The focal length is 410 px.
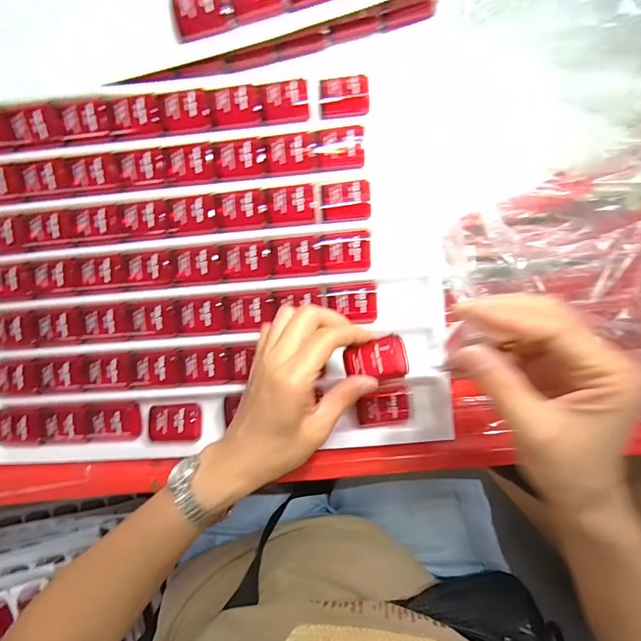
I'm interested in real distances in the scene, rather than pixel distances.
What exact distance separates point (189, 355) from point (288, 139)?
0.188 m

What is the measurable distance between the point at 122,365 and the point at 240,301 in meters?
0.111

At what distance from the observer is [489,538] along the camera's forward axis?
15.68 inches

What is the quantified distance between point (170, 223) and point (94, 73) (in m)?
0.234

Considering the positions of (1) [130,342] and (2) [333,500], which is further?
(2) [333,500]

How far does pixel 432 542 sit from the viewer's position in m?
0.362

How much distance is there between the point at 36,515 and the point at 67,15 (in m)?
0.626

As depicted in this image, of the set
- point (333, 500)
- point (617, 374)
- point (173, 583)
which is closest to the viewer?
point (617, 374)

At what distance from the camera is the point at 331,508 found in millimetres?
428

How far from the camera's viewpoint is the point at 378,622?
0.883 feet

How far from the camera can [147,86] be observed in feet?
1.120

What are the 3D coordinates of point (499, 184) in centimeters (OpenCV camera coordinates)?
(16.2, -12.1, 40.0)

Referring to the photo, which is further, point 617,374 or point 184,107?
point 184,107

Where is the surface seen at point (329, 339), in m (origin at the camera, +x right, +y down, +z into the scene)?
(0.004, 0.014, 0.264)

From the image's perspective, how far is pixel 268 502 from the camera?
40.6 cm

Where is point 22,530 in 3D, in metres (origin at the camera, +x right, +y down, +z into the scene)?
(-0.422, 0.298, 0.520)

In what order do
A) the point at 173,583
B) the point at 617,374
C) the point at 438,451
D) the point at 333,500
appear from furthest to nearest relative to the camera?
1. the point at 333,500
2. the point at 173,583
3. the point at 438,451
4. the point at 617,374

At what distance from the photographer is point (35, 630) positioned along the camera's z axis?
22.3cm

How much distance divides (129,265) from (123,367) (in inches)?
3.27

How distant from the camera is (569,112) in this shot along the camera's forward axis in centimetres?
36.9

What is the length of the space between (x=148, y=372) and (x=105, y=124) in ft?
0.659

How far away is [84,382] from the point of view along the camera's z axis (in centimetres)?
32.1

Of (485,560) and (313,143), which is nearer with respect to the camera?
(313,143)
